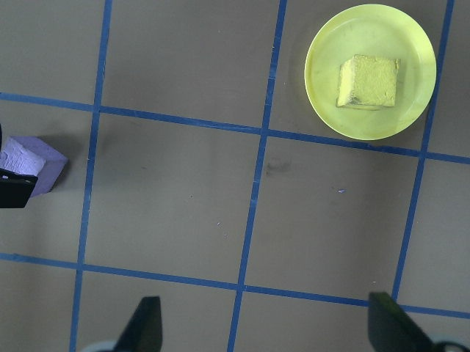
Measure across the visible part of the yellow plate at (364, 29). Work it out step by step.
Real size ≈ 18.3 cm
Edge pixels: (305, 72), (435, 72)
Apparent size = 435 - 305 = 130 px
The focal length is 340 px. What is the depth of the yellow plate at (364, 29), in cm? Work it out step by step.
Distance from the camera = focal length · real size / apparent size = 340 · 18.3 / 130 = 47.9 cm
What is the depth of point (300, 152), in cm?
49.6
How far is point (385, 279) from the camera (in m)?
0.52
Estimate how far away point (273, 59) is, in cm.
48.1
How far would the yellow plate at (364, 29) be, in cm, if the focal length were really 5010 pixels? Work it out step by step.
Distance from the camera = focal length · real size / apparent size = 5010 · 18.3 / 130 = 705.3 cm
